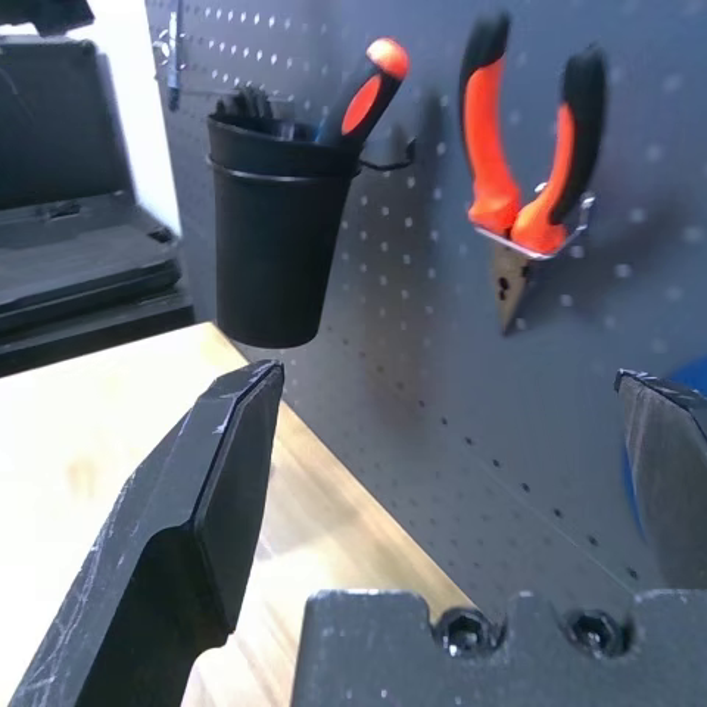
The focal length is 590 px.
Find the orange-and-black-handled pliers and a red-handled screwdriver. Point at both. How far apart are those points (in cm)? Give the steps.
Orange-and-black-handled pliers: at (535, 227), depth ≈ 23.5 cm
Red-handled screwdriver: at (371, 87), depth ≈ 28.8 cm
Offset in the image plane ≈ 10.5 cm
Depth offset = 28.8 − 23.5 = 5.3 cm
Straight-line distance = √(offset in the image plane² + depth offset²) = √(10.5² + 5.3²) = 11.8 cm
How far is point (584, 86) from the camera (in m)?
0.186
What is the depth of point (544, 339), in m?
0.296
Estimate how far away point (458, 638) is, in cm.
6.1
